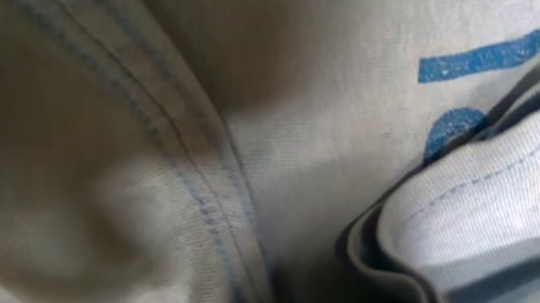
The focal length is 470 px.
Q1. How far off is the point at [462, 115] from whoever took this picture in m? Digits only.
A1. 0.095

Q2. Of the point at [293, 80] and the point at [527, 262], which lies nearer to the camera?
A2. point at [293, 80]

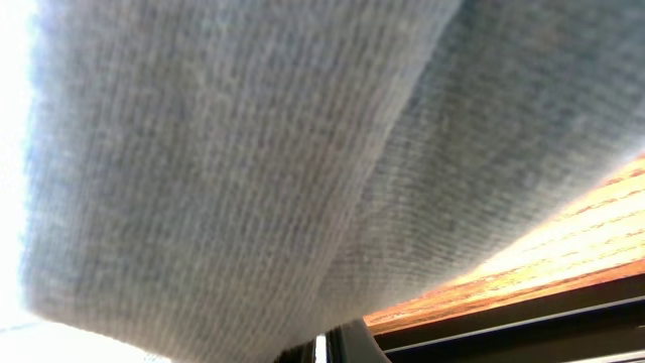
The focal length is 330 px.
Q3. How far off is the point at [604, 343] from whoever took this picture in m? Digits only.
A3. 0.096

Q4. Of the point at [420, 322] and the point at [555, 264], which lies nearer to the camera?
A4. point at [555, 264]

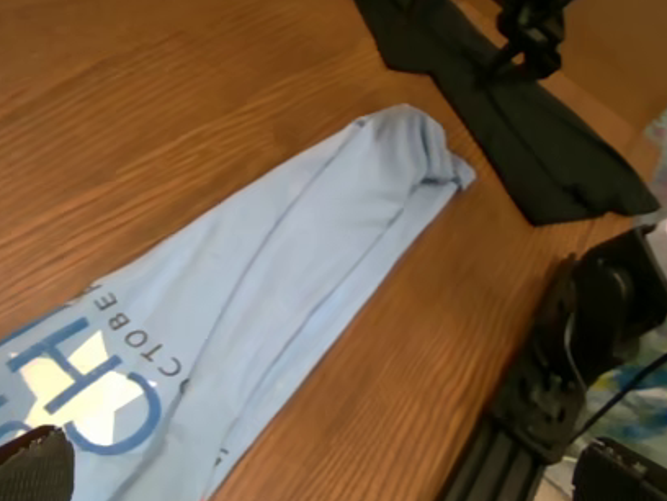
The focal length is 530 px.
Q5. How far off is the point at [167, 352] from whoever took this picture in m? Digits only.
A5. 0.376

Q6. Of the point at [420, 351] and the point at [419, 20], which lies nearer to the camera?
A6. point at [420, 351]

